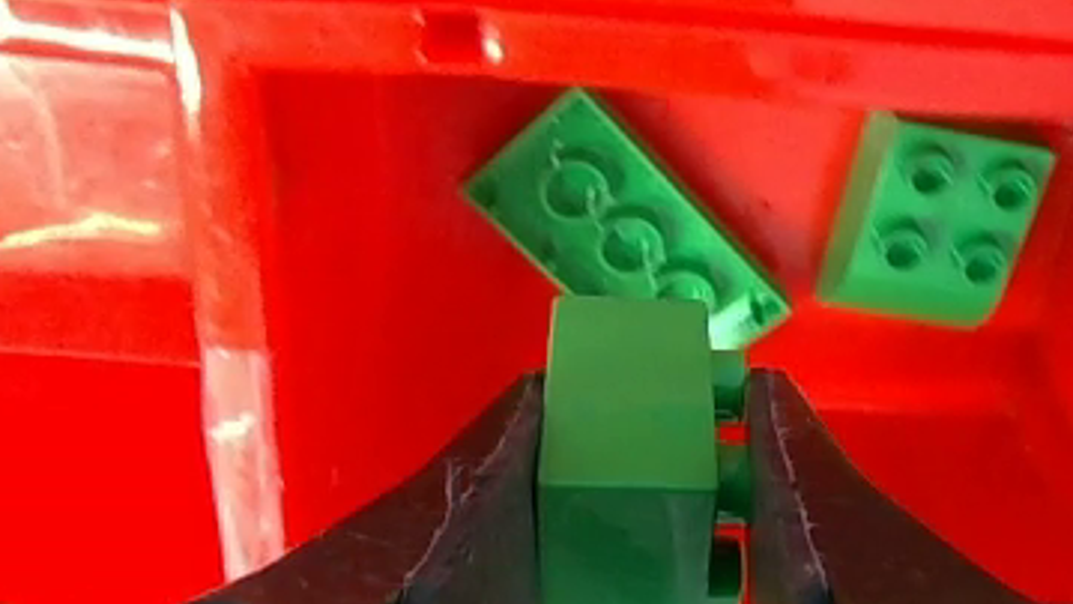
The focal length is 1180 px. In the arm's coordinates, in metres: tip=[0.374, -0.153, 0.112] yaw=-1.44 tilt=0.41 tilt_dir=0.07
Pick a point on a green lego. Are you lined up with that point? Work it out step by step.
Green lego: pixel (626, 470)
Where the gripper would land: (648, 393)
Offset right in the picture ≈ -0.001 m
Offset up in the picture ≈ 0.004 m
Picture right, in the arm's axes = (cos(yaw), sin(yaw)) = (cos(-1.44), sin(-1.44)) = (0.130, -0.991)
Picture up, in the arm's axes = (-sin(yaw), cos(yaw)) = (0.991, 0.130)
Move = offset right × picture right + offset up × picture up = -0.001 × (0.130, -0.991) + 0.004 × (0.991, 0.130) = (0.004, 0.002) m
Target = tip + move = (0.374, -0.153) + (0.004, 0.002) = (0.378, -0.151) m
Distance to move = √(0.004² + 0.002²) = 0.004 m
Lined up (within 0.02 m)? 0.004 < 0.02, so yes
